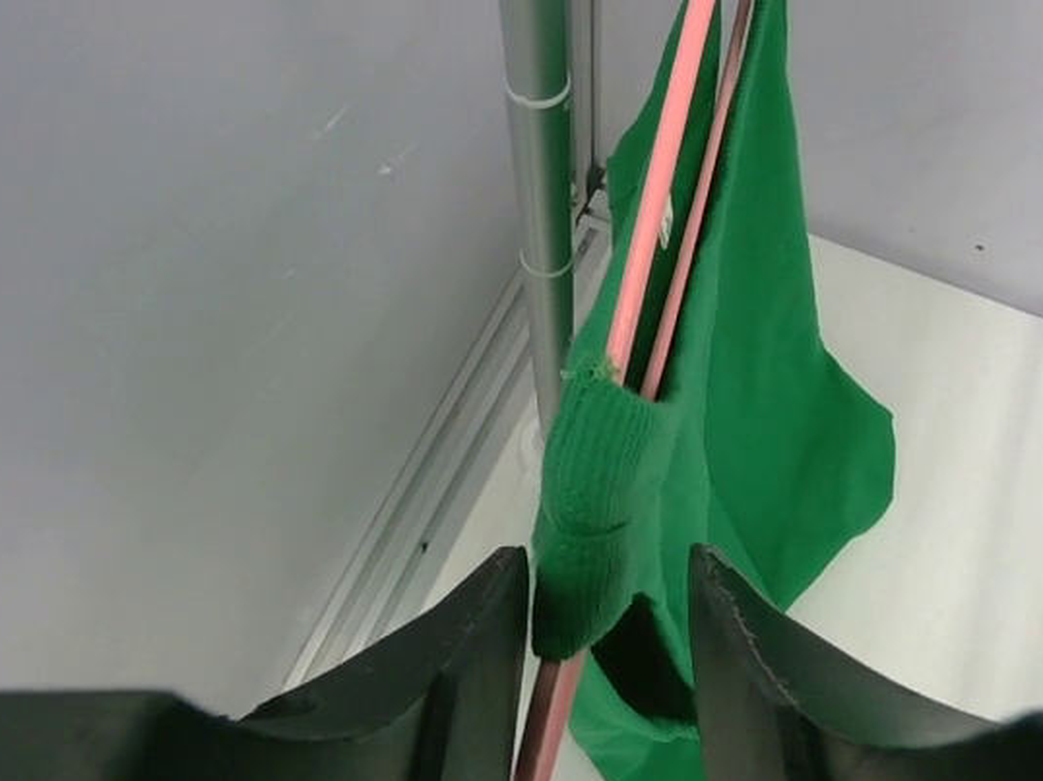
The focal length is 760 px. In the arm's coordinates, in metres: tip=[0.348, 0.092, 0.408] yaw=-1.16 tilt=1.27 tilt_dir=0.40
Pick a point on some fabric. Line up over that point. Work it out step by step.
Fabric: at (760, 456)
Spot straight below the gripper: (606, 563)
Error right in the image ≈ 0.111 m
Error up in the image ≈ 0.167 m
Image right, in the arm's axes = (cos(yaw), sin(yaw)) = (cos(-1.16), sin(-1.16)) = (0.399, -0.917)
Image up, in the arm's axes = (-sin(yaw), cos(yaw)) = (0.917, 0.399)
Move = error right × image right + error up × image up = 0.111 × (0.399, -0.917) + 0.167 × (0.917, 0.399) = (0.197, -0.035) m
Goal = tip + move = (0.348, 0.092) + (0.197, -0.035) = (0.545, 0.057) m
Distance to move = √(0.197² + (-0.035)²) = 0.200 m
Lined up before moving (within 0.02 m)? 0.200 ≥ 0.02, so no
